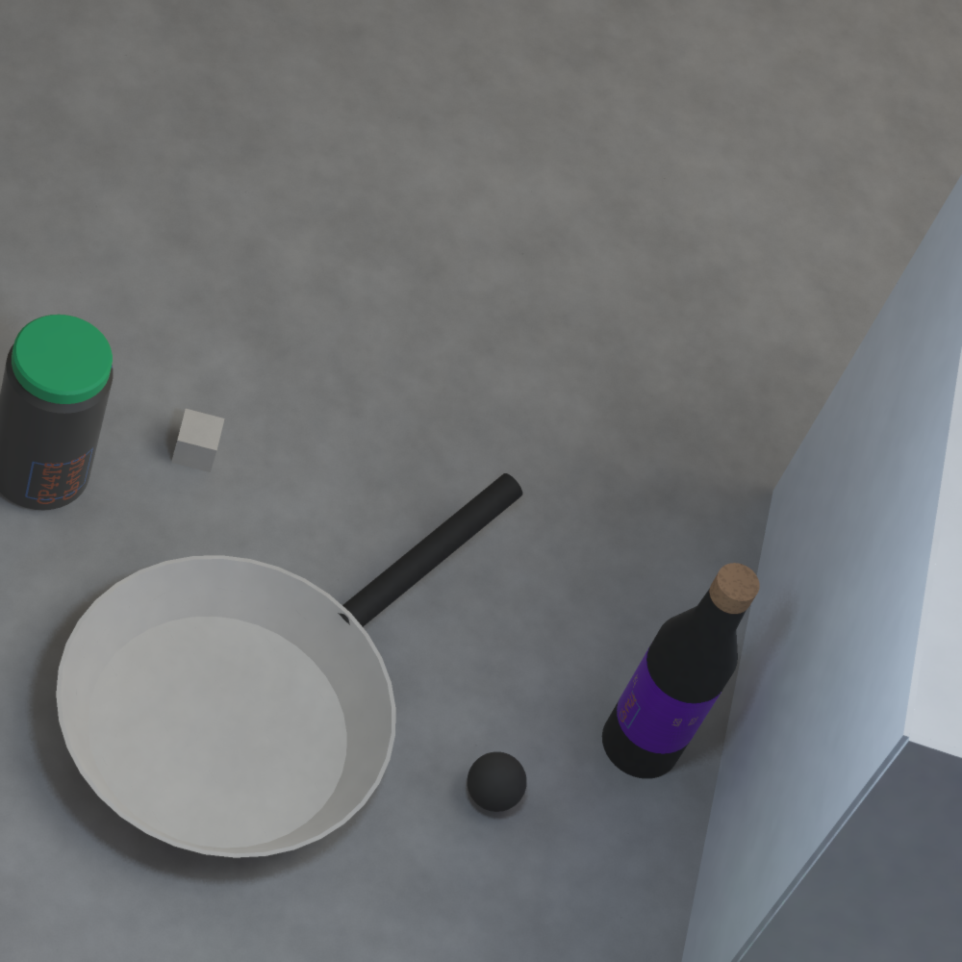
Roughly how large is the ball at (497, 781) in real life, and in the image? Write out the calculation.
Real size: about 4.1 cm
Endpoints: (497, 752), (497, 811)
Apparent size = 811 - 752 = 59 px
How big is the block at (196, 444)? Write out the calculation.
Real size: about 4.1 cm
Endpoints: (191, 466), (204, 414)
Apparent size = sqrt((204 - 191)^2 + (466 - 414)^2) = 54 px
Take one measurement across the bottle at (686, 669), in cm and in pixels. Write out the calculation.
Real size: about 6.0 cm
Endpoints: (648, 647), (722, 691)
Apparent size = sqrt((722 - 648)^2 + (691 - 647)^2) = 86 px
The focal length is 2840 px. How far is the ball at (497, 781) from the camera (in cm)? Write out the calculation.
Depth = focal length * real size / apparent size = 2840 * 4.1 / 59 = 197.4 cm
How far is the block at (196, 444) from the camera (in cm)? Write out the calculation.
Depth = focal length * real size / apparent size = 2840 * 4.1 / 54 = 215.6 cm
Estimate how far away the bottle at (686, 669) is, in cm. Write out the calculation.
Depth = focal length * real size / apparent size = 2840 * 6.0 / 86 = 198.1 cm
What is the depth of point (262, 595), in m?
2.066
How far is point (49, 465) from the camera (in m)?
2.034
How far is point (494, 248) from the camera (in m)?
2.333
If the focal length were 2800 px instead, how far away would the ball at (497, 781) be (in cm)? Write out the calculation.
Depth = focal length * real size / apparent size = 2800 * 4.1 / 59 = 194.6 cm
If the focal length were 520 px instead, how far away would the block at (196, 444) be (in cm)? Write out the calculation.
Depth = focal length * real size / apparent size = 520 * 4.1 / 54 = 39.5 cm
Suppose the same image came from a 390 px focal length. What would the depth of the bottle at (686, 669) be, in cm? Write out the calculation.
Depth = focal length * real size / apparent size = 390 * 6.0 / 86 = 27.2 cm
